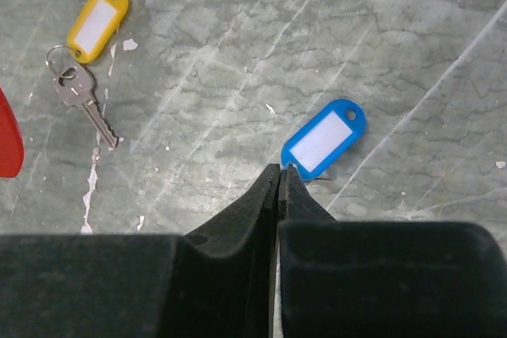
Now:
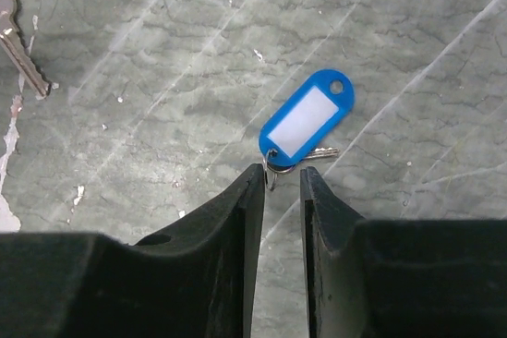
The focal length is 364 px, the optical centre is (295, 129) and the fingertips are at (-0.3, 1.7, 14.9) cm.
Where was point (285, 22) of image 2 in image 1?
[289, 81]
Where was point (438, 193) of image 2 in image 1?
[432, 218]
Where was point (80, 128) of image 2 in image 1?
[140, 171]
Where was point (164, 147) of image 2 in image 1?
[202, 184]
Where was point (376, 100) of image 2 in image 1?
[369, 140]
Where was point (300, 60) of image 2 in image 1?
[303, 111]
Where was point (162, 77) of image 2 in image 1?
[197, 129]
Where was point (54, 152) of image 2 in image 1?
[122, 190]
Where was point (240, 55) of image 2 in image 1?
[256, 109]
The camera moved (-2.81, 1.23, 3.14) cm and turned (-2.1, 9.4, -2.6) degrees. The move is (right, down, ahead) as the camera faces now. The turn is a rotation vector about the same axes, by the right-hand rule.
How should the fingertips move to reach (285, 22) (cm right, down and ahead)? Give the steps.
Same point in image 1: (289, 81)
Lens distortion: small
With the camera's turn undone = (289, 81) rotated by (2.1, -9.4, 2.6) degrees = (231, 65)
Shift in x = 231 - 285 = -54 px
Pixels from centre = 231 - 295 = -64 px
Depth = (focal length * move right - pixels from centre * move ahead) / shift = (364 * (-2.81) - (-64) * 3.14) / (-54) = (-1022.84 - (-200.96)) / (-54) = -821.88 / (-54) = 15.2 cm
Right of the camera = (x - centre x) * depth / focal length = (285 - 295) * 15.2 / 364 = -0.4 cm
Down from the camera = (y - centre y) * depth / focal length = (22 - 129) * 15.2 / 364 = -4.5 cm
Offset = (right, down, depth) - fingertips = (-0.4, -4.5, 15.2) - (-0.3, 1.7, 14.9) = (-0.1, -6.2, 0.3) cm
Between the fingers? no
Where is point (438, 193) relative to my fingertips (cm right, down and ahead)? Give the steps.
Same point in image 1: (432, 218)
Lens distortion: small
With the camera's turn undone = (432, 218) rotated by (2.1, -9.4, 2.6) degrees = (363, 205)
Shift in x = 363 - 438 = -75 px
Pixels from centre = 363 - 295 = 68 px
Depth = (focal length * move right - pixels from centre * move ahead) / shift = (364 * (-2.81) - 68 * 3.14) / (-75) = (-1022.84 - 213.52) / (-75) = -1236.36 / (-75) = 16.5 cm
Right of the camera = (x - centre x) * depth / focal length = (438 - 295) * 16.5 / 364 = 6.5 cm
Down from the camera = (y - centre y) * depth / focal length = (193 - 129) * 16.5 / 364 = 2.9 cm
Offset = (right, down, depth) - fingertips = (6.5, 2.9, 16.5) - (-0.3, 1.7, 14.9) = (6.8, 1.2, 1.6) cm
Between the fingers? no
